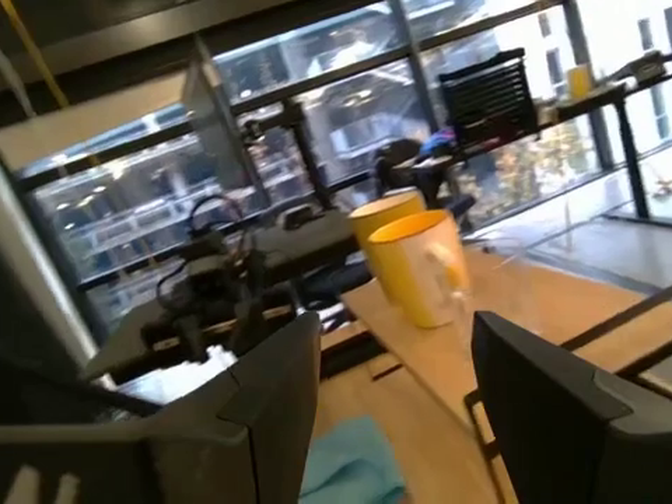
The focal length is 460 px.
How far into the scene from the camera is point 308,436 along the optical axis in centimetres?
9.2

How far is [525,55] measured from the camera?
233.5cm

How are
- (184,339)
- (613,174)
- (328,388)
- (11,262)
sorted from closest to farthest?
(184,339) < (328,388) < (11,262) < (613,174)

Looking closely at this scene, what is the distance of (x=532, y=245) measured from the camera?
3448mm

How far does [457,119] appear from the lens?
2337mm

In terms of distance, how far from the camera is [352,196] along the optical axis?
12.740ft

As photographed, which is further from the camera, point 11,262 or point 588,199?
point 588,199

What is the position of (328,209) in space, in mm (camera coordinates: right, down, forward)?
(-25, -155, 1651)

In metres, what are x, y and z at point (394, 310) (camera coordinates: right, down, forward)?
(0.071, 0.070, 0.545)

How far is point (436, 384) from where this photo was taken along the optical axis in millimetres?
366

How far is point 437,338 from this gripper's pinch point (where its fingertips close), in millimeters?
343

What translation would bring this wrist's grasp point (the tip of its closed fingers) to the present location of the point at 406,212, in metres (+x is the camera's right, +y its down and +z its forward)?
(0.065, -0.064, 0.408)

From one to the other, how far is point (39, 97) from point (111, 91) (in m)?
0.48

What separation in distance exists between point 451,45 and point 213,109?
3.35 m

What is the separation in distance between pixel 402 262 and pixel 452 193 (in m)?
3.30

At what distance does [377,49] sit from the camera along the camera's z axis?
3749mm

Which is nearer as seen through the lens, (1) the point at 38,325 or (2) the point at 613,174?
(1) the point at 38,325

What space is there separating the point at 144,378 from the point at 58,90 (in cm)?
307.2

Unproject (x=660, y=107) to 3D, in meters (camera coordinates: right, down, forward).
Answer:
(3.207, -1.435, 4.292)

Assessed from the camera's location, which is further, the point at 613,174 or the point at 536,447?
the point at 613,174

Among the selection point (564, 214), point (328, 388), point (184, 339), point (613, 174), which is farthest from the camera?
point (613, 174)

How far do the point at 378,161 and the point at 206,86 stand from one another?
2450 millimetres

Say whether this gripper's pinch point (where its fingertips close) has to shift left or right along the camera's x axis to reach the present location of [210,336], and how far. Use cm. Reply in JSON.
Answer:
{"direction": "left", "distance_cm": 16.9}

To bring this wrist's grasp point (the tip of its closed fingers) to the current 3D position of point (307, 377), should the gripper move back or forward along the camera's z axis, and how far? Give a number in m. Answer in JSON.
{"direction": "back", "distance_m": 0.021}

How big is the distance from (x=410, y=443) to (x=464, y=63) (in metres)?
4.05

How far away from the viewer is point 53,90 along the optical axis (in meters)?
3.32

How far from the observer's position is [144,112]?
3.47 m
